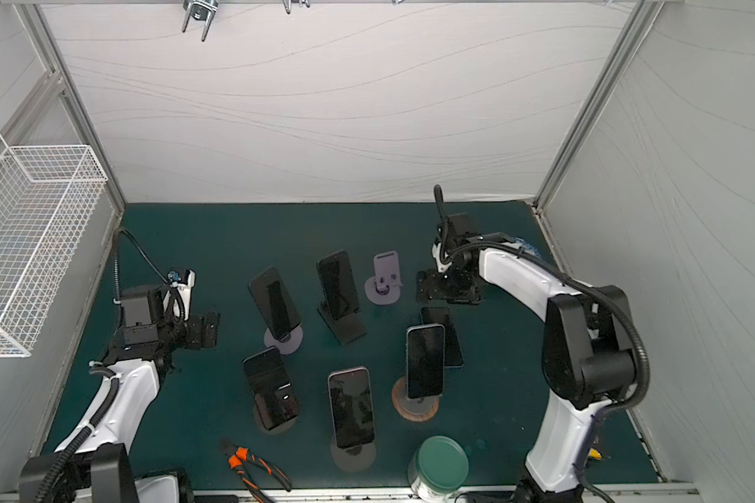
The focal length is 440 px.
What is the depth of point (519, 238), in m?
1.100
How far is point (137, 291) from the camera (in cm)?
69.3
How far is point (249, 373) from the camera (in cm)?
77.8
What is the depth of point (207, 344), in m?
0.817
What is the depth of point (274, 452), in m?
0.820
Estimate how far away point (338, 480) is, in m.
0.799
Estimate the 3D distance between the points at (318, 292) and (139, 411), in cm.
44.3
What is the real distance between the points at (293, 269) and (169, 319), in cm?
25.9
